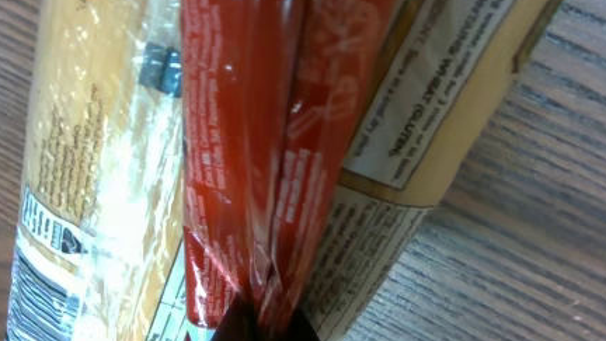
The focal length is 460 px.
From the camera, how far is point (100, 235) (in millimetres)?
92

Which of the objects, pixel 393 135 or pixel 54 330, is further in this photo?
pixel 54 330

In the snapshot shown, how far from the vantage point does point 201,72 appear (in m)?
0.066

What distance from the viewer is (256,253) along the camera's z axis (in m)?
0.076

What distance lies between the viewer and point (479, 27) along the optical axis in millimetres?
65

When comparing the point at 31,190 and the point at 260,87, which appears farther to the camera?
the point at 31,190

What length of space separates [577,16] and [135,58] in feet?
0.260

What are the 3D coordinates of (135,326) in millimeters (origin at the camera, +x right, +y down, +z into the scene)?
(-37, 34, 99)

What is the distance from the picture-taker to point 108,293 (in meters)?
0.097

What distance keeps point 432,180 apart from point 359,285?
1.02 inches

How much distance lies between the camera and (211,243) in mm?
79

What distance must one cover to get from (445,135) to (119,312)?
7.7 cm

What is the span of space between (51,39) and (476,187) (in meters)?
0.092

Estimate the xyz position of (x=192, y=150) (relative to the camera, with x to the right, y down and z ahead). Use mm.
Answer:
(-18, -3, 73)

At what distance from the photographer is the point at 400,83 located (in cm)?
6.7

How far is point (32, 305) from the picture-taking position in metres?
0.108

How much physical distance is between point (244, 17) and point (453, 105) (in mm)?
34

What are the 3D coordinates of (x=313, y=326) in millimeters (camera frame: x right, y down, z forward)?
(2, 31, 92)

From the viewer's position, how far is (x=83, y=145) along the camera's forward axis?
0.085 metres

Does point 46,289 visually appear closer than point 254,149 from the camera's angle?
No

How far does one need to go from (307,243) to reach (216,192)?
17 mm
